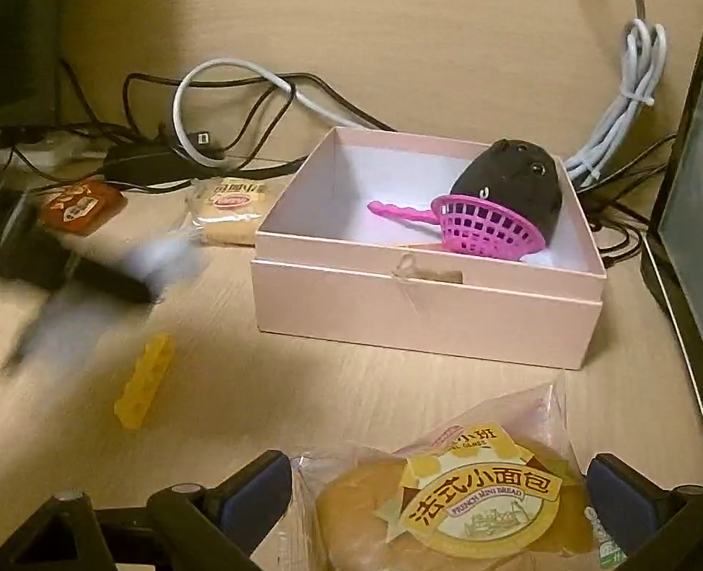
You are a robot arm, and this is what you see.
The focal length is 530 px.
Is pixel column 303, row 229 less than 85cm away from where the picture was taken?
yes
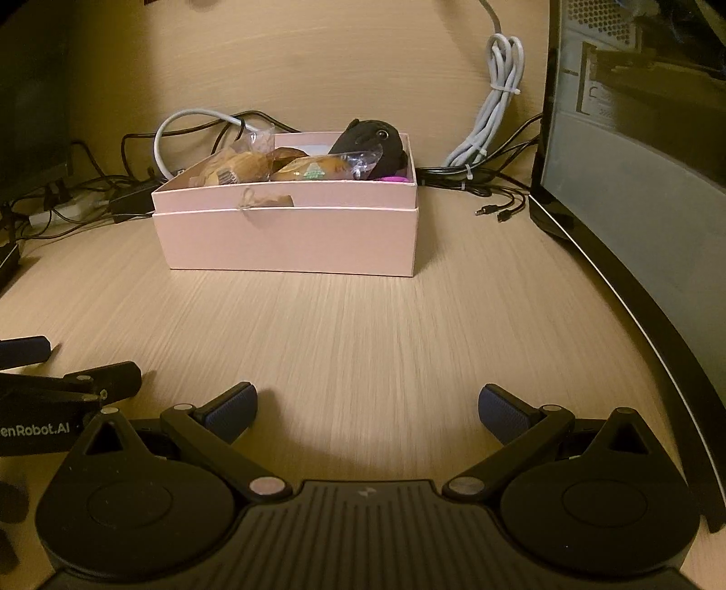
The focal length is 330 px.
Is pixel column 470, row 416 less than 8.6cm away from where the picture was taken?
no
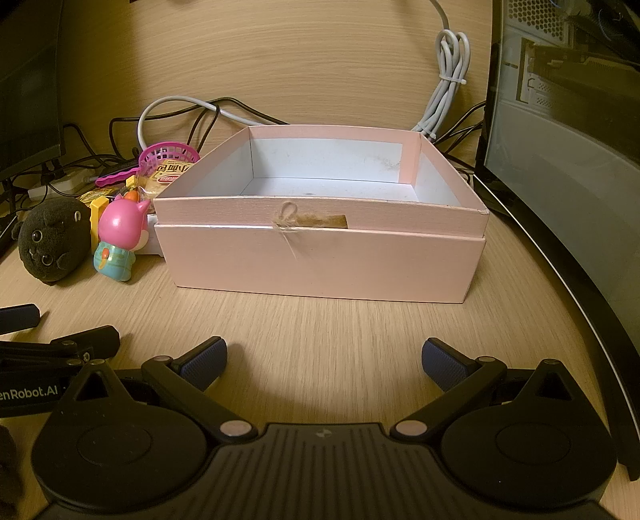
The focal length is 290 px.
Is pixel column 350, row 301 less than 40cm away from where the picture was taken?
yes
